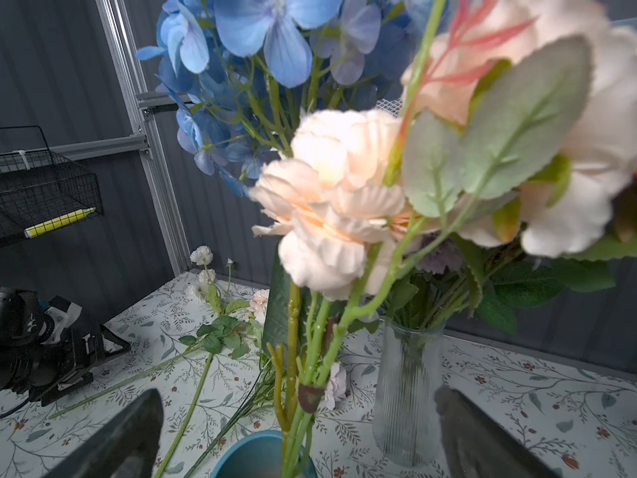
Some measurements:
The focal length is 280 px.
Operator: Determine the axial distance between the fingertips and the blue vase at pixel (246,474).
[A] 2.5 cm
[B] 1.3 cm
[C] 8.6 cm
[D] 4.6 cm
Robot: D
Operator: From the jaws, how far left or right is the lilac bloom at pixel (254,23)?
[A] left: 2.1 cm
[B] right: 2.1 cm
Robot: A
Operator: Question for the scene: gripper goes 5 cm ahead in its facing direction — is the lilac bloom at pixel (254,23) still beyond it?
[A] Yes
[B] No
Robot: A
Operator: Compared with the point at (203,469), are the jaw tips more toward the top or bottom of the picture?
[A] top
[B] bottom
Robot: A
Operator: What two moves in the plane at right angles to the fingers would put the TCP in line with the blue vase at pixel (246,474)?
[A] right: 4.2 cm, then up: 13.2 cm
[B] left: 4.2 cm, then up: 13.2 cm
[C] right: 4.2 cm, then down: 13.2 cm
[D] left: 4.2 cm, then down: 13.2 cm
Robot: D
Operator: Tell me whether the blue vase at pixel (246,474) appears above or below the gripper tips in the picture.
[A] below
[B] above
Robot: A
